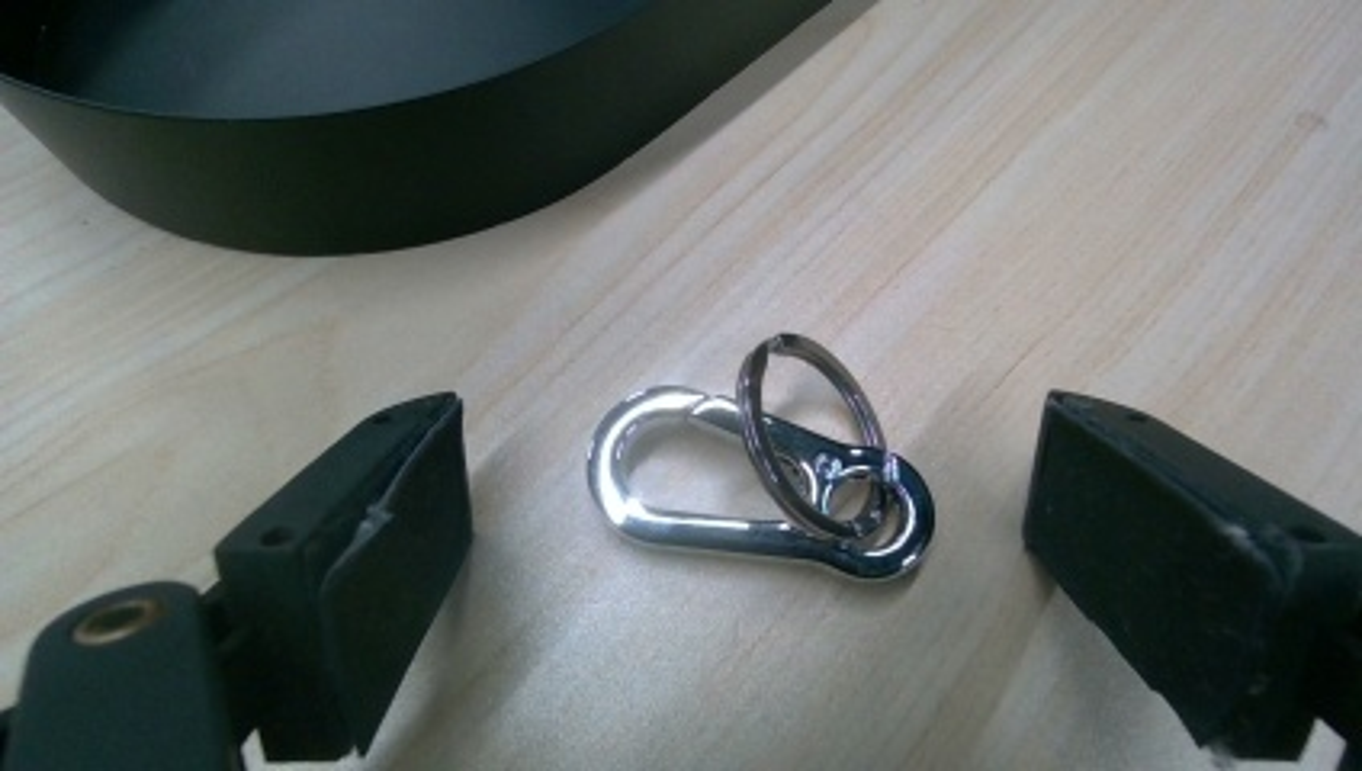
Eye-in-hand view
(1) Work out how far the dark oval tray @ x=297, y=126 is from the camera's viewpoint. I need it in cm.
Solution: 10.0 centimetres
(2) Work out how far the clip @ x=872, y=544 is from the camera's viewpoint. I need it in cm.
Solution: 10.0 centimetres
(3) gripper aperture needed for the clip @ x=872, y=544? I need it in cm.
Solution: 4.7 centimetres
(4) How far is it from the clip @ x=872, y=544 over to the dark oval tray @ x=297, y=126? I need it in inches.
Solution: 4.0 inches
